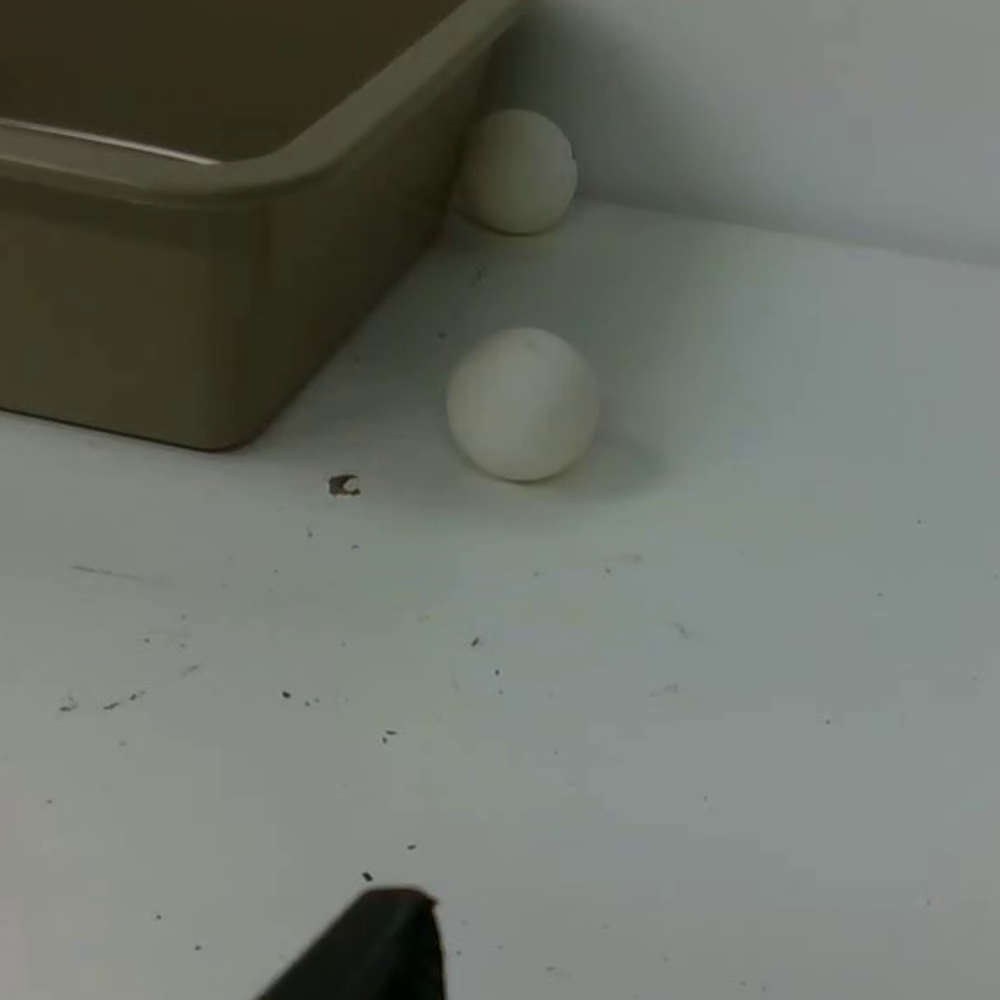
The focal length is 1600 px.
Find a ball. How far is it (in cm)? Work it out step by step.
Location: (521, 390)
Endpoints: (488, 337), (556, 473)
Size in the image = sqrt((556 - 488)**2 + (473 - 337)**2) = 152 px
True size ~ 3.9 cm
Distance from the camera = focal length * true size / size in the image = 1600 * 3.9 / 152 = 41.1 cm
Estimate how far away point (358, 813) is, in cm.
32.9
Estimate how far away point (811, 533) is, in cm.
42.8
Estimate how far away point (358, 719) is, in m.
0.351
